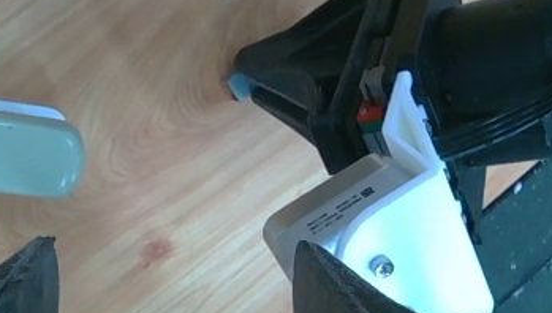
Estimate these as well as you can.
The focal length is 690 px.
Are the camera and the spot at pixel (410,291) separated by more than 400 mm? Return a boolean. false
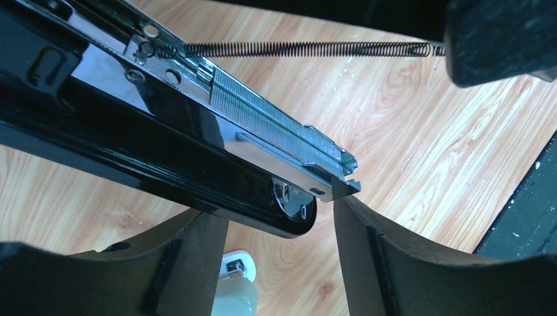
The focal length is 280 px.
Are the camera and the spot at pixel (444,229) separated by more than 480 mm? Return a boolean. false
